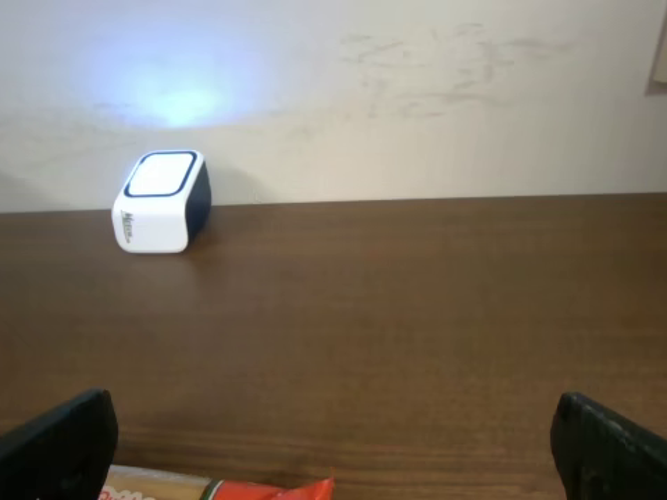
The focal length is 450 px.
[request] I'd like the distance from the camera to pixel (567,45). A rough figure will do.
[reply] The depth is 20 inches.
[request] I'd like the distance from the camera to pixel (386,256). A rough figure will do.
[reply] The depth is 19 inches.
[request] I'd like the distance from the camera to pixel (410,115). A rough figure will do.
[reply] The depth is 22 inches.
